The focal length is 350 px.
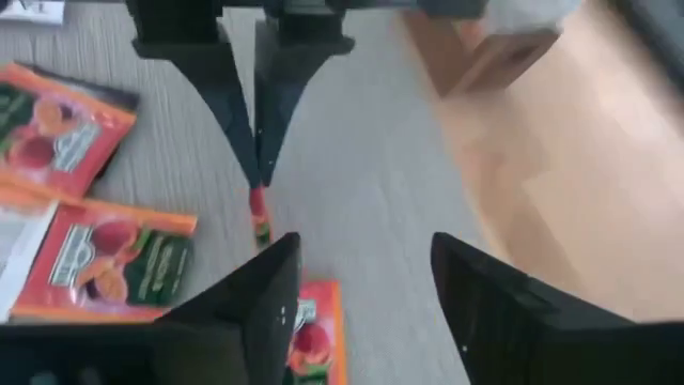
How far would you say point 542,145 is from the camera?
280 mm

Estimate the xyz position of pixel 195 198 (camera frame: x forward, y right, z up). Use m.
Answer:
(0.211, -0.089, -0.004)

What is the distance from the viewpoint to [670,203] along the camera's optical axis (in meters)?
0.279

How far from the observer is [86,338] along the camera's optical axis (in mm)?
33

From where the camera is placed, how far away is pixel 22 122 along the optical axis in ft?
0.666

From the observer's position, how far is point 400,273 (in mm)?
217

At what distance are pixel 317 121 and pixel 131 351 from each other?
0.226m

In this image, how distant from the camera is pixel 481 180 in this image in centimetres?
25.6

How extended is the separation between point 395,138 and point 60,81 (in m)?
0.227

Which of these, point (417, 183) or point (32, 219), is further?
point (417, 183)

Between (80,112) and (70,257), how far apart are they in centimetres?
9.1

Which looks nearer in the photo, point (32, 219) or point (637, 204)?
point (32, 219)

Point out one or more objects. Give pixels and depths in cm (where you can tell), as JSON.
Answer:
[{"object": "edge-on orange tea sachet", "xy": [260, 218]}, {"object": "grey woven mat", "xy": [362, 160], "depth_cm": 24.4}]

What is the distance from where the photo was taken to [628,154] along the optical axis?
11.53 inches

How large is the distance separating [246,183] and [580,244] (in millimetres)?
240

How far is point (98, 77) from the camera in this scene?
231 millimetres

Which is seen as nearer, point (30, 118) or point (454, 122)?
point (30, 118)

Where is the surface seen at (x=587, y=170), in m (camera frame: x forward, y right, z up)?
(0.278, 0.199, 0.017)
